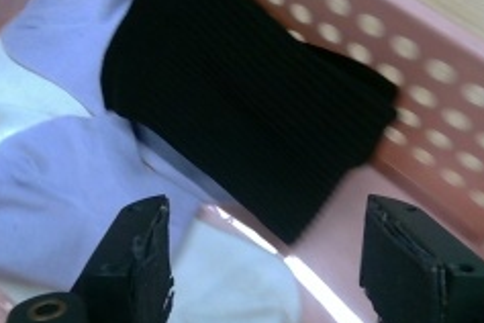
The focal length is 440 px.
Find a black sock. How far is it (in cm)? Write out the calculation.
Position in the image: (266, 107)
Opposite edges: (190, 161), (282, 26)
Span in pixels = √((282 − 190)² + (161 − 26)²) = 163 px
Actual span ≈ 6.7 cm
Depth = focal length × actual span / span in pixels = 440 × 6.7 / 163 = 18.1 cm
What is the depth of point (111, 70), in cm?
20.4
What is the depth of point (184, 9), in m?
0.186
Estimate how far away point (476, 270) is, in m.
0.070
